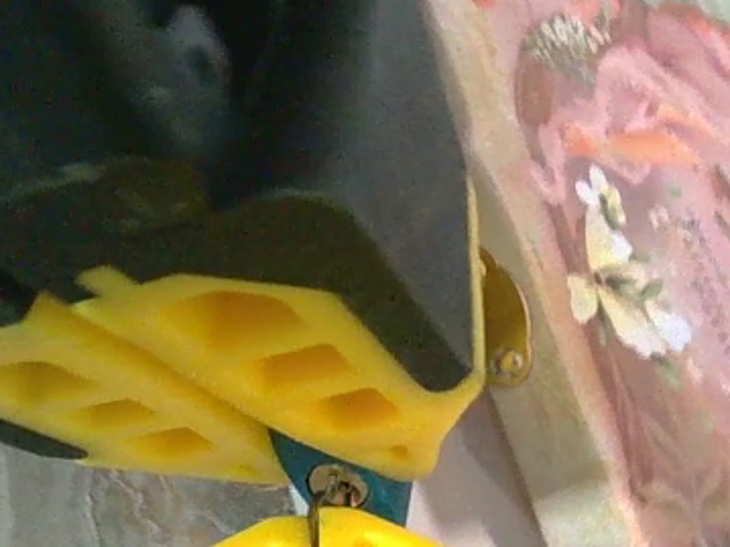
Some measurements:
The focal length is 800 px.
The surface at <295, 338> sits 69 mm from the camera.
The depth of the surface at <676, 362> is 137 mm.
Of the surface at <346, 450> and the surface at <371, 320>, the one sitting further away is the surface at <346, 450>.
